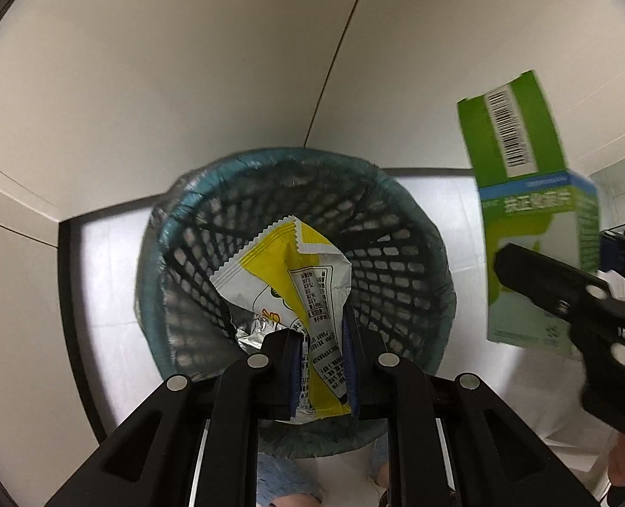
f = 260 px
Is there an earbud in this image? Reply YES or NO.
NO
